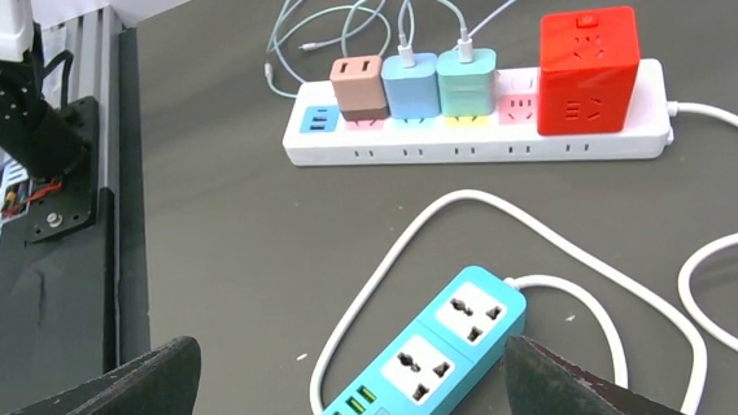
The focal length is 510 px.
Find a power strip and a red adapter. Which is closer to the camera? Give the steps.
Power strip: pixel (387, 413), depth ~ 29.8 cm
Red adapter: pixel (589, 49), depth ~ 32.9 cm
Depths: 29.8 < 32.9
Closer: power strip
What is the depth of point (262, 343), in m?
0.382
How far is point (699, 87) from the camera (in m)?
0.402
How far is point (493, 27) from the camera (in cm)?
49.4
